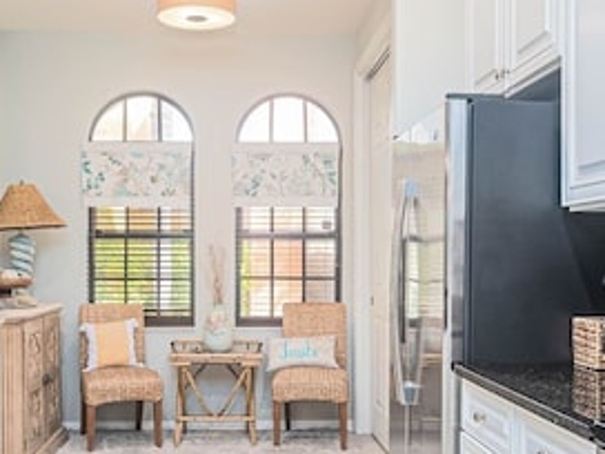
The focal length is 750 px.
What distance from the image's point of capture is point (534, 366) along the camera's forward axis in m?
2.35

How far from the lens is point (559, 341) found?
2.44m

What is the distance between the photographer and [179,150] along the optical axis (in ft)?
17.8

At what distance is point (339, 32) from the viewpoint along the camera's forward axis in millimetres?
5461

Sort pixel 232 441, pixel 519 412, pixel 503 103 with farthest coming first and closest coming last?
1. pixel 232 441
2. pixel 503 103
3. pixel 519 412

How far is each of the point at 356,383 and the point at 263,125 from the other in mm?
1965

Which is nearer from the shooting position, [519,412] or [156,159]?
[519,412]

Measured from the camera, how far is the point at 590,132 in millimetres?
2170

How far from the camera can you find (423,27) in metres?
3.30

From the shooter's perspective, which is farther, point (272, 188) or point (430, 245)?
point (272, 188)

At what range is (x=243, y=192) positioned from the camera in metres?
5.45

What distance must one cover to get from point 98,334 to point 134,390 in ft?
1.54

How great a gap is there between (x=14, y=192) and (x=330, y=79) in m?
2.35

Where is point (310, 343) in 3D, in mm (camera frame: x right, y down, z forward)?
(45, 781, 5030)

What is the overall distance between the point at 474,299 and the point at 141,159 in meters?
3.53

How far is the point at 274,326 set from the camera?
18.0ft

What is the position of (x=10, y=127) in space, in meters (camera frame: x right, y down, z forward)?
(-2.12, -0.71, 5.32)

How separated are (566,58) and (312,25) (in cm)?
318

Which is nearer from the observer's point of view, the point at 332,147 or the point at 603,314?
the point at 603,314

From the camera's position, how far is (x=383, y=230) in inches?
199

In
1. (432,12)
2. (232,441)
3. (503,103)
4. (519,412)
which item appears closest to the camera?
(519,412)

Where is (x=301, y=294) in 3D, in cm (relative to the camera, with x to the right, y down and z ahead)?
(-2, 50, 552)

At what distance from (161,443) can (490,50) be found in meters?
3.17
